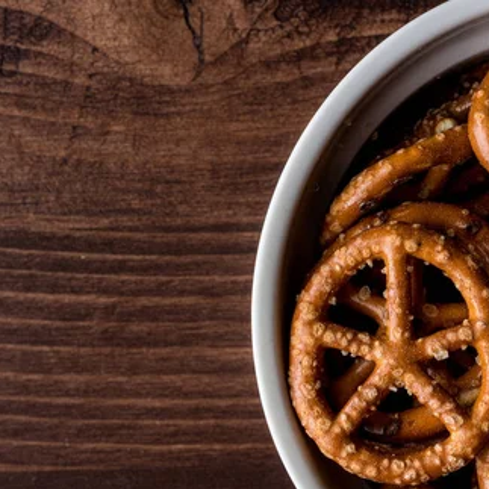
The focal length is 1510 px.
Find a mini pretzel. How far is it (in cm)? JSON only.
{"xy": [398, 358], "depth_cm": 25.6}
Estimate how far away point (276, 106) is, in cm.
28.4
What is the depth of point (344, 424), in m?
0.259
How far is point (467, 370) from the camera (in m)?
0.265
